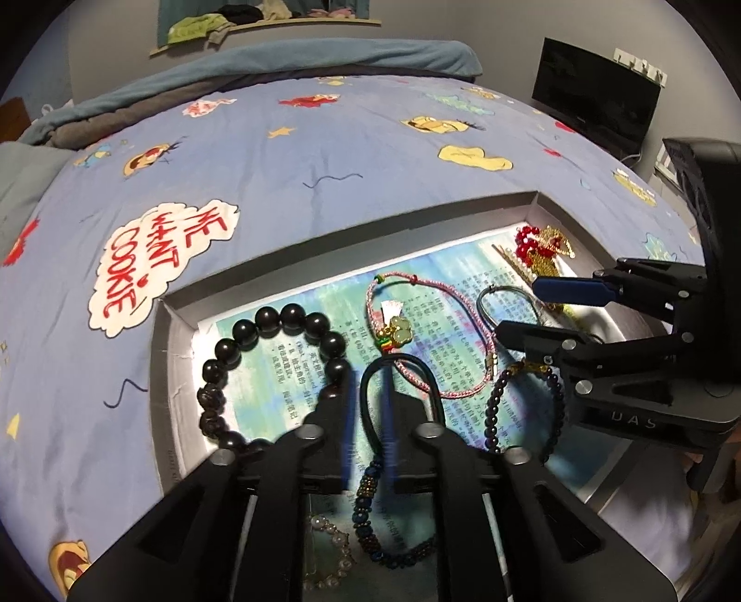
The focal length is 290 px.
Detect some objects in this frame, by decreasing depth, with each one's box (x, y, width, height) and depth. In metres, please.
red bead jewelry: [515, 225, 59, 51], 0.197 m
dark beaded bracelet: [196, 303, 154, 149], 0.151 m
dark beaded bracelet: [484, 360, 81, 104], 0.119 m
black bead bracelet: [352, 352, 94, 217], 0.091 m
dark beaded bracelet: [352, 455, 84, 114], 0.091 m

